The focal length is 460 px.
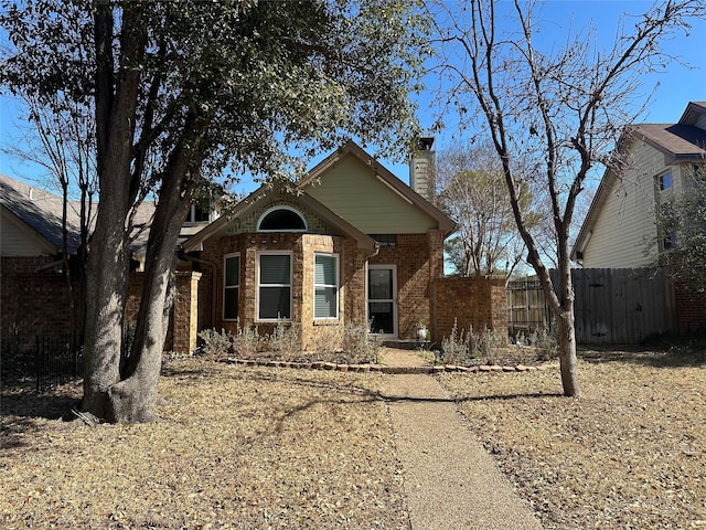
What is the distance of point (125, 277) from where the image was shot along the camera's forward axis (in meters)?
6.55

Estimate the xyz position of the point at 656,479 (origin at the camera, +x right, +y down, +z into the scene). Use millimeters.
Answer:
(2918, 2060, 4441)

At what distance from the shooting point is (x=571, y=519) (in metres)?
3.75

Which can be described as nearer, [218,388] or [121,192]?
[121,192]

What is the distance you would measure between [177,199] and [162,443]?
339cm

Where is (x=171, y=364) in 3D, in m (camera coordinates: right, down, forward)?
(-3.98, 2.19, 10.14)

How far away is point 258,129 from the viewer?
7.58 meters

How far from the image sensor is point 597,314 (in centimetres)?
1488

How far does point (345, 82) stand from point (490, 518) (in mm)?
7180

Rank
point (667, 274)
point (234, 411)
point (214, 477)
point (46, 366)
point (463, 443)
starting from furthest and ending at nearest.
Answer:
point (667, 274) > point (46, 366) > point (234, 411) > point (463, 443) > point (214, 477)

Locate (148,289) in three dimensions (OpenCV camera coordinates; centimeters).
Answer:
(-293, 36, 663)

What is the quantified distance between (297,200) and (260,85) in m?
6.71

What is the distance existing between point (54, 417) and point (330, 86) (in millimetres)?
6139

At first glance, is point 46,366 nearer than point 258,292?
Yes

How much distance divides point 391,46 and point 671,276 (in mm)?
10872

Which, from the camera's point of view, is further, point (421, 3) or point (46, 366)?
point (46, 366)

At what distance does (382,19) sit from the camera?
7.38 metres

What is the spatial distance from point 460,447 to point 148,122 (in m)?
6.77

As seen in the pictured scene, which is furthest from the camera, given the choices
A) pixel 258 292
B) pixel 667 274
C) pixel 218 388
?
pixel 667 274

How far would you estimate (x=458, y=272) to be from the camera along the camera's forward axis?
3594 centimetres

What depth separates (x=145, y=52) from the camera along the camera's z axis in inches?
265

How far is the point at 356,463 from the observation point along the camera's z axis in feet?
16.1

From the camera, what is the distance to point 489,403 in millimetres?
7180
